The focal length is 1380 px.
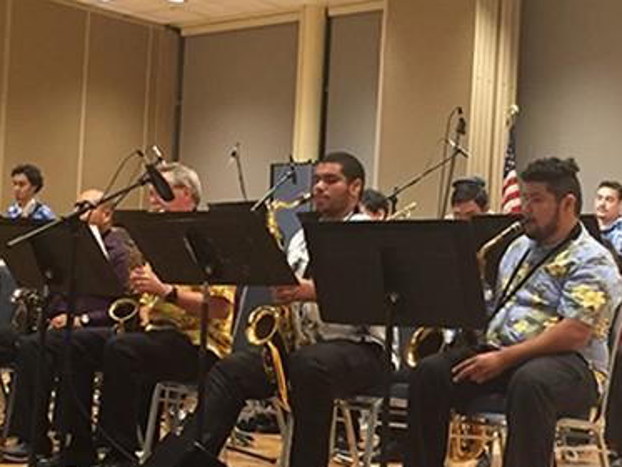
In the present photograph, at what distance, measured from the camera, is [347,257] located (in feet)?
13.2

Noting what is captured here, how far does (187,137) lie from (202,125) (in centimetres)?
24

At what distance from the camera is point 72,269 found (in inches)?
182

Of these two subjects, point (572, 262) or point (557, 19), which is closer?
point (572, 262)

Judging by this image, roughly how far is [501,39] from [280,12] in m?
3.01

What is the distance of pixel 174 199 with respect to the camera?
16.5 feet

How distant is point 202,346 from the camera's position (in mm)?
4386

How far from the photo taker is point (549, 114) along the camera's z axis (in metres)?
12.0

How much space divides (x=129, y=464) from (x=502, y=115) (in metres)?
7.15

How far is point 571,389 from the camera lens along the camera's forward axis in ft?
14.1

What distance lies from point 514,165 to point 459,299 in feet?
24.7

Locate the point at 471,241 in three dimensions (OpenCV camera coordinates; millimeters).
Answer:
(441, 21, 3785)

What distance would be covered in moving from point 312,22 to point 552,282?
9519mm

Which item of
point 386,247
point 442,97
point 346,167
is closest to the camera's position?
point 386,247

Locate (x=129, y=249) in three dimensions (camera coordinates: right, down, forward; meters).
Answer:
(-0.76, 0.07, 5.80)

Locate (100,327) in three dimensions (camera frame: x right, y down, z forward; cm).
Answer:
(-89, 40, 584)

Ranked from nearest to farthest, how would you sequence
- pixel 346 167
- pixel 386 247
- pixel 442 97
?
pixel 386 247 → pixel 346 167 → pixel 442 97

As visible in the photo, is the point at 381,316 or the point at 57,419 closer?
the point at 381,316

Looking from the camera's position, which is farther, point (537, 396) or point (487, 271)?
point (487, 271)

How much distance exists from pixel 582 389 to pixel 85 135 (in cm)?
1033

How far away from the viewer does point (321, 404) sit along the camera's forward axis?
4697 mm

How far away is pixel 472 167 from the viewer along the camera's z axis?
11.6 m

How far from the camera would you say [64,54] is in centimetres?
1396
